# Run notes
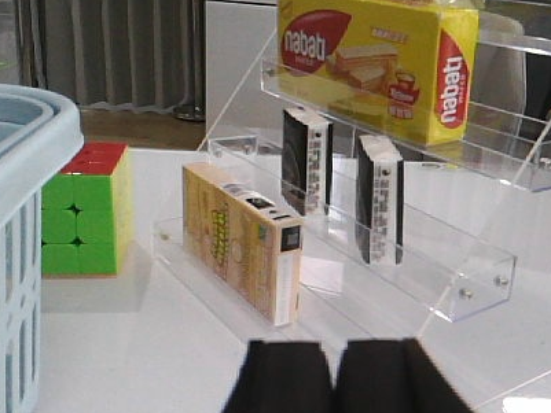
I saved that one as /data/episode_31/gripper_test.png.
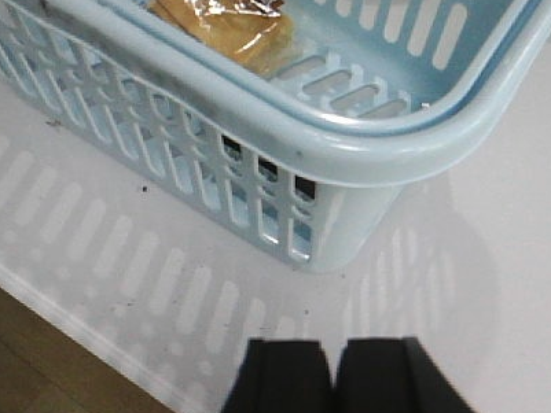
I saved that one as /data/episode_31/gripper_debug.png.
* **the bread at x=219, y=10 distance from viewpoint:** 42 cm
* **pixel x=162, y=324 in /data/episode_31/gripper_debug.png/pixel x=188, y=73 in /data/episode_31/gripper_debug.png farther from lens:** Pixel x=162, y=324 in /data/episode_31/gripper_debug.png
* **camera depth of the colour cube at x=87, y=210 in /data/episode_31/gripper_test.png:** 56 cm
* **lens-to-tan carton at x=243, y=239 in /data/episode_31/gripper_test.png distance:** 52 cm
